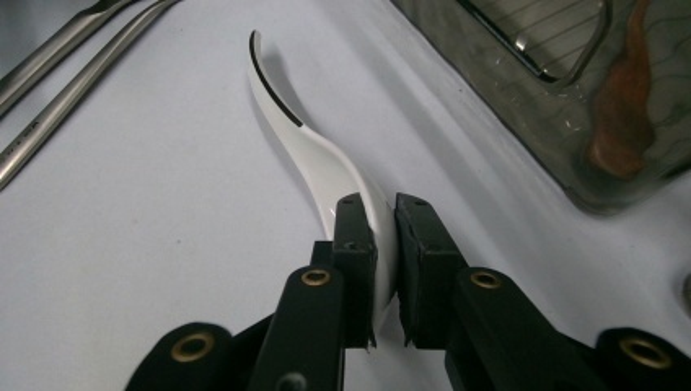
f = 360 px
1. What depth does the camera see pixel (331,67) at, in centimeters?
15.7 cm
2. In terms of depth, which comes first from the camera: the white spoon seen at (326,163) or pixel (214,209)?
the white spoon seen at (326,163)
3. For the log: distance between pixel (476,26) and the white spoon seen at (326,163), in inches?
2.7 in
